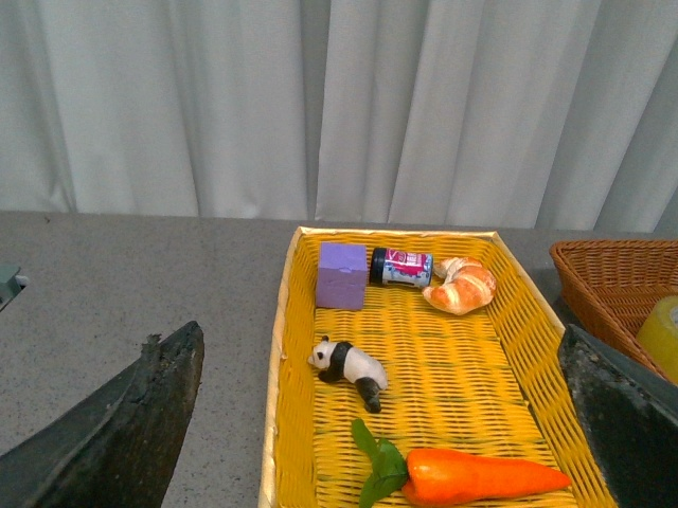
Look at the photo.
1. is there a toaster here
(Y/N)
N.
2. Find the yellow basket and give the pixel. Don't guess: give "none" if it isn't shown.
(x=278, y=392)
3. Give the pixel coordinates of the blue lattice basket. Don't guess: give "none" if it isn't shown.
none
